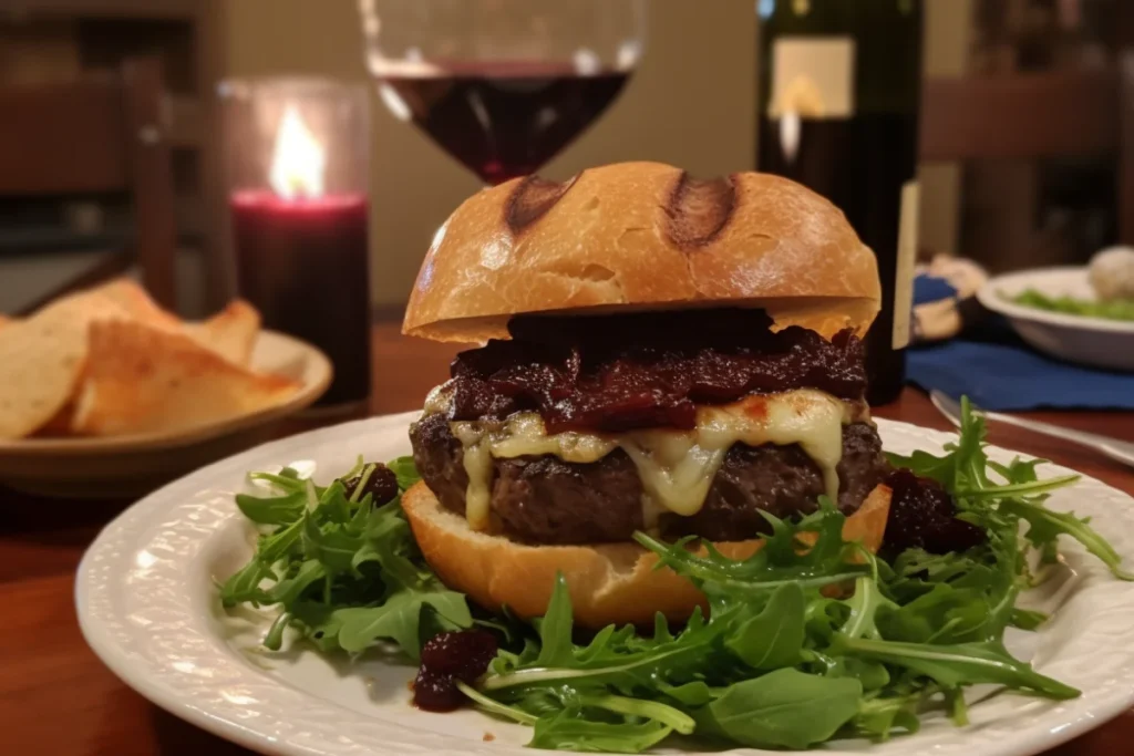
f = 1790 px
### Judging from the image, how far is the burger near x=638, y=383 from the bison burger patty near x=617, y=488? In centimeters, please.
Around 2.7 cm, point to point.

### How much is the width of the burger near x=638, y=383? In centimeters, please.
11.1 cm wide.

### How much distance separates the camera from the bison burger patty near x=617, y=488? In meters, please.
About 0.446 m from the camera.

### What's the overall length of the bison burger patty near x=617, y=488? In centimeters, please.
close to 11.2 cm

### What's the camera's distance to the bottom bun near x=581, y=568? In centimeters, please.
44.3 cm.

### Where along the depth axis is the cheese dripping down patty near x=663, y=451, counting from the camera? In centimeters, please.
Looks like 44.3 cm.

